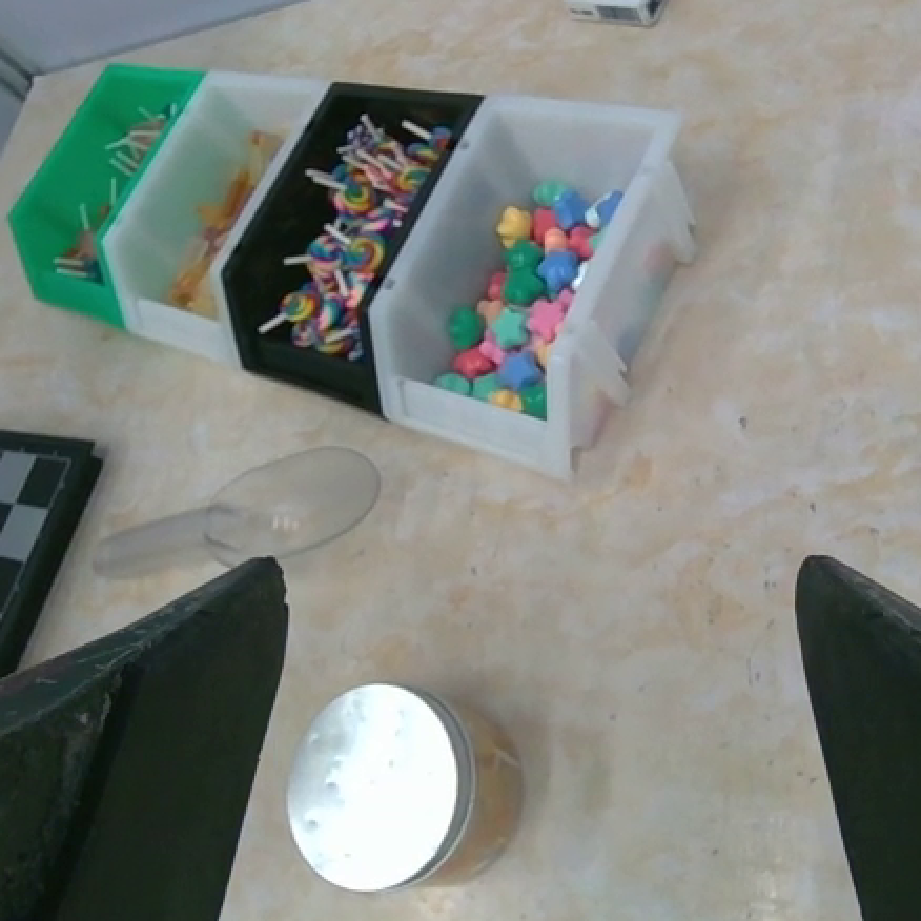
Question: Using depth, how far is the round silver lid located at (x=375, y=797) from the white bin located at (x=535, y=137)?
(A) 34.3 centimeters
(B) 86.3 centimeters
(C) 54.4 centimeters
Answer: (A)

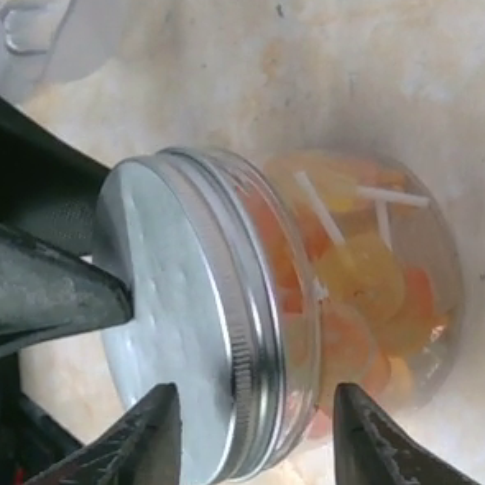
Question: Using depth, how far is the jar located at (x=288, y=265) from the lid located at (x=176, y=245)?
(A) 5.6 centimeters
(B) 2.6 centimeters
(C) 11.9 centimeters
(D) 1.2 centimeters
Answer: (B)

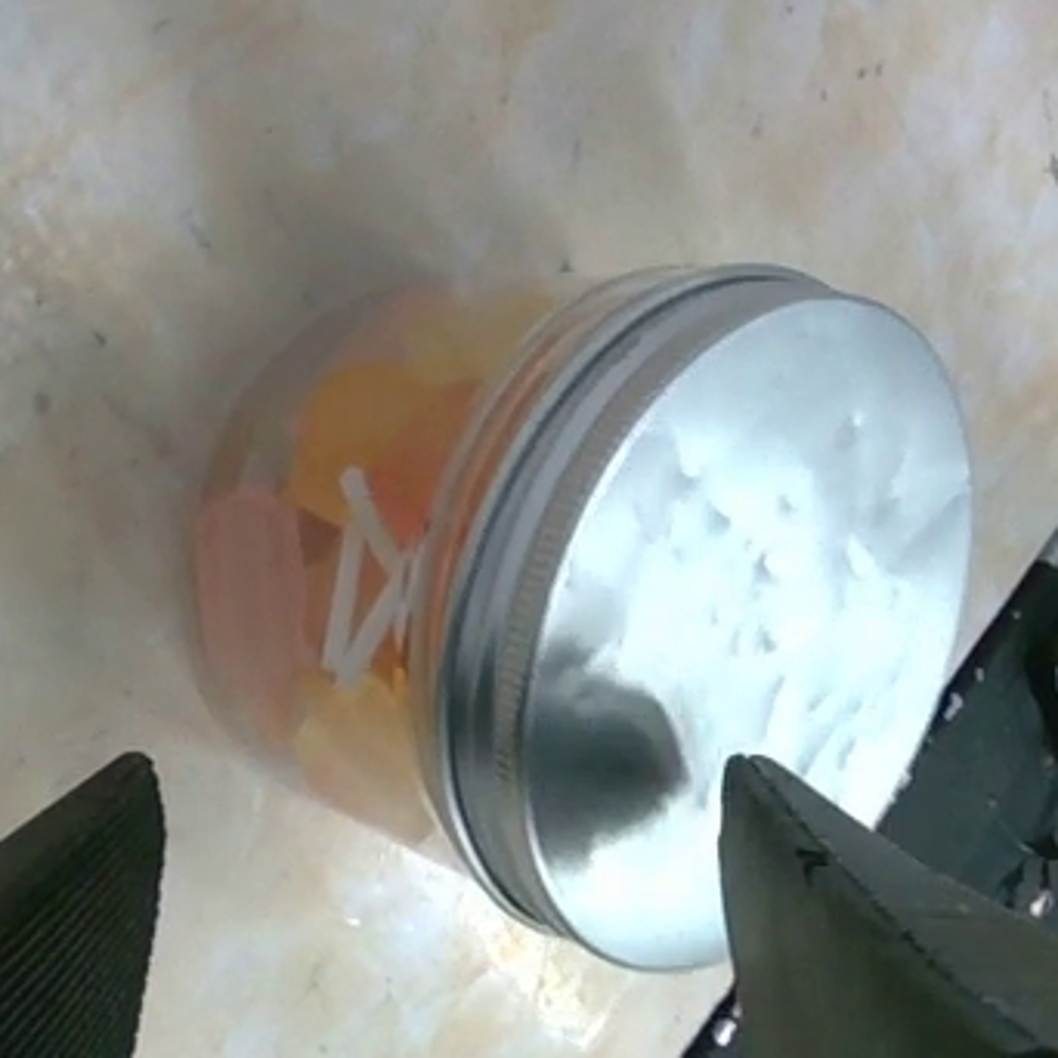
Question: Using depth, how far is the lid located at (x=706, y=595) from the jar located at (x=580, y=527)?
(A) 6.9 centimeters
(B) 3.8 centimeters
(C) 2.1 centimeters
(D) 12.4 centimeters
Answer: (C)

